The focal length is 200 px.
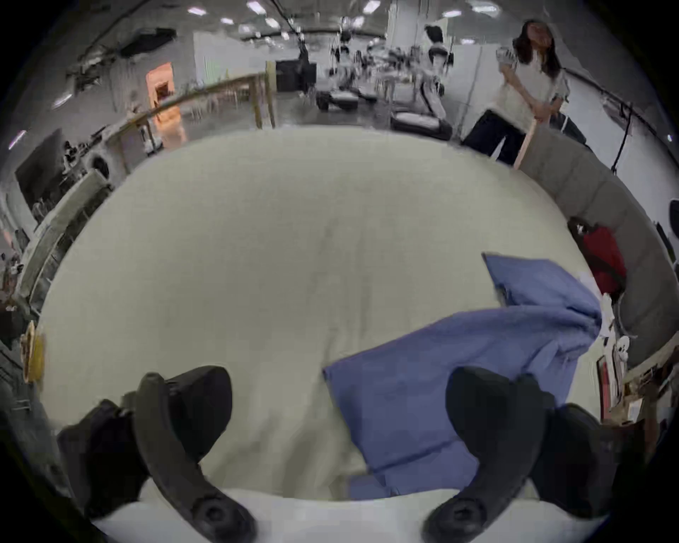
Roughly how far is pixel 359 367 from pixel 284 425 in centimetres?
9.3

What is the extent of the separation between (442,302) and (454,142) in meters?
3.306

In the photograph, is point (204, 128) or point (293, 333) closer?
point (293, 333)

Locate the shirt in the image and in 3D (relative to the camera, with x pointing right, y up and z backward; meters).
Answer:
[440, 367], at (0.109, -0.102, -0.183)

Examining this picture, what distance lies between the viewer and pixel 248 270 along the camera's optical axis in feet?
0.810

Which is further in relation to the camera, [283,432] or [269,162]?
[269,162]

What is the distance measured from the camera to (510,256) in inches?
11.64

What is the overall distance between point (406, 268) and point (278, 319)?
0.572ft

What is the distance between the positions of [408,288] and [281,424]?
0.208m

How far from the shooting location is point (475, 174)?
20.29 inches

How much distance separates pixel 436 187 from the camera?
41.6 centimetres

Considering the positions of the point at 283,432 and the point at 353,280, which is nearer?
the point at 283,432

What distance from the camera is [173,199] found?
36.0 cm

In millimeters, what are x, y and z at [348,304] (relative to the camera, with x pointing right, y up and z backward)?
(10, -37, -226)

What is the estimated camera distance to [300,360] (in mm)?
184

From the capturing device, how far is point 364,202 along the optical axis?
0.348 metres

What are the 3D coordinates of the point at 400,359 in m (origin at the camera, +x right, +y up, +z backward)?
(0.063, -0.090, -0.189)

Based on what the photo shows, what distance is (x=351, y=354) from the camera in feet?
0.629
